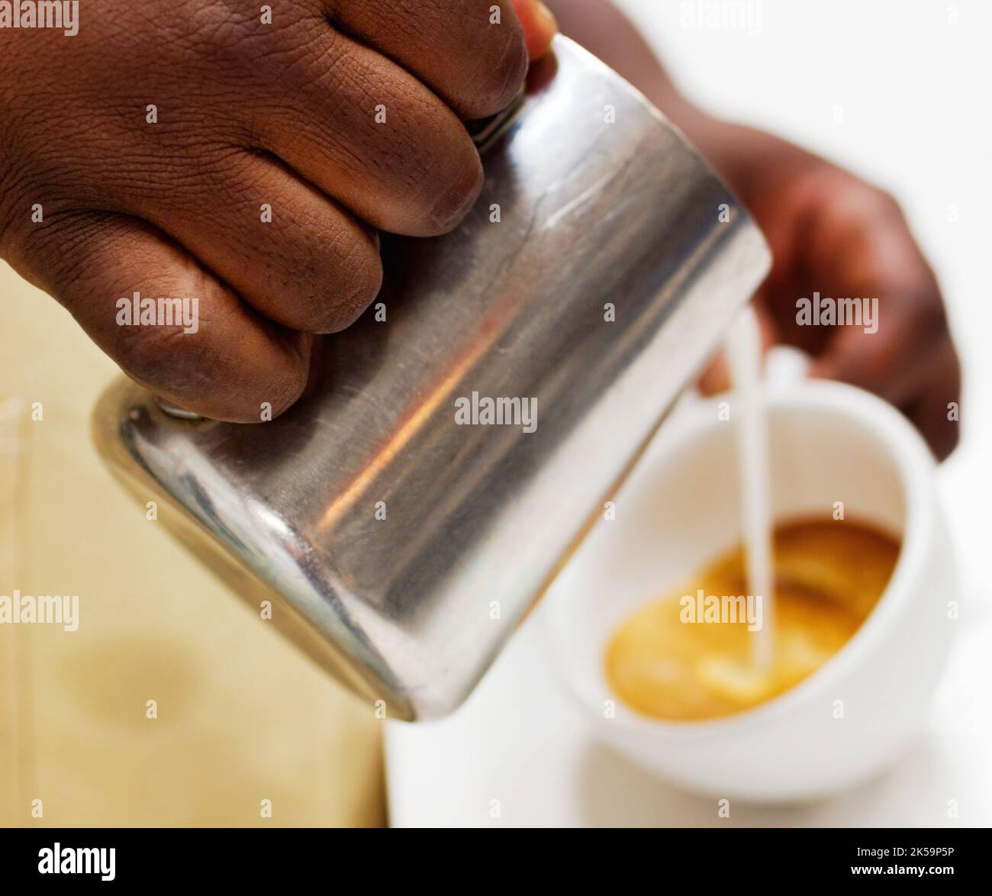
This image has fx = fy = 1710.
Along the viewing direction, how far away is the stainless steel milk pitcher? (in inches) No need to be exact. 11 inches
